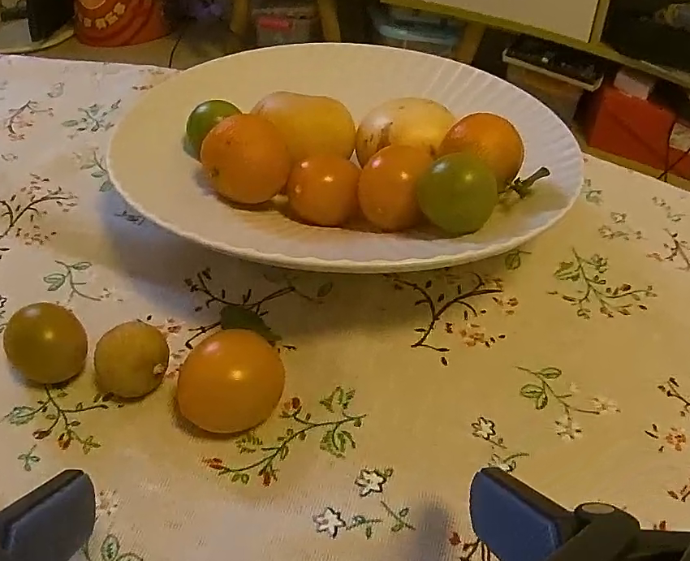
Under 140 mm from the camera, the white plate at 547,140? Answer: no
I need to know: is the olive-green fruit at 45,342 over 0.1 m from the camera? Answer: yes
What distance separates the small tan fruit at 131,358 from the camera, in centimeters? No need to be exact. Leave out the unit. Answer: 19
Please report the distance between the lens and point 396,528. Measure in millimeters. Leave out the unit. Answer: 165
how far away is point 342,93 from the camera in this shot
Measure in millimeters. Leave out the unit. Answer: 327
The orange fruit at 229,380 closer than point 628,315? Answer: yes
